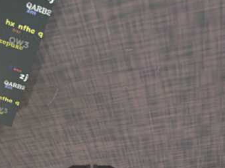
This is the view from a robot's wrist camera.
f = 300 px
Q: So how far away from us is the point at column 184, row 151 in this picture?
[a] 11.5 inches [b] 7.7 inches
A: a
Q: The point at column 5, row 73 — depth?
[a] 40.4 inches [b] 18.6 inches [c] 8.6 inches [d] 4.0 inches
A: c
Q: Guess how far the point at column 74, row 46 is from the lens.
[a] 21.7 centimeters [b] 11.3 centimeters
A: a
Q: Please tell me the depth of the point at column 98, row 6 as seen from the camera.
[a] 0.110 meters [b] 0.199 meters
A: b
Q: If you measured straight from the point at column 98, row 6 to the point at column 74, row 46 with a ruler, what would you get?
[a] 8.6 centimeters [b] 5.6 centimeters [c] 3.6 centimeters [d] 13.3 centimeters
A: c
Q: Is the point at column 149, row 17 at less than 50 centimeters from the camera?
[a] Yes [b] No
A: a
